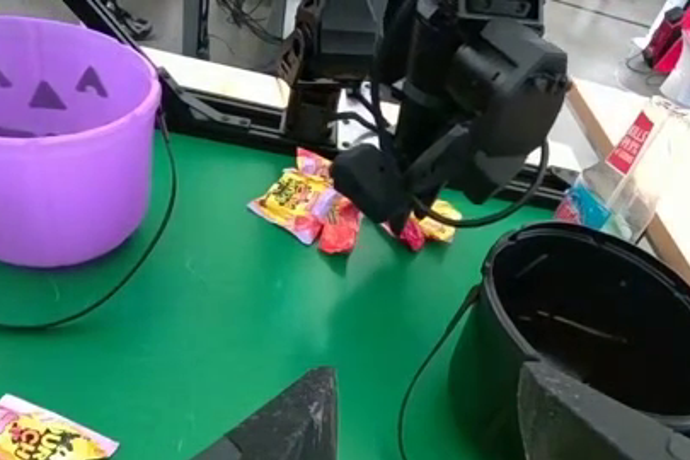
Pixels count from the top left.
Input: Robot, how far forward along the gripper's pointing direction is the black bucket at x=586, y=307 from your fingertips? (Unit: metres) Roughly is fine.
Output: 0.33 metres
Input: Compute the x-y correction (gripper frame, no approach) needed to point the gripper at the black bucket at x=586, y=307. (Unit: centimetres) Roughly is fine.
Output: 17 centimetres right, 11 centimetres down
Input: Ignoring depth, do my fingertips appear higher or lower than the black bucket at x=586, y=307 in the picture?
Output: lower
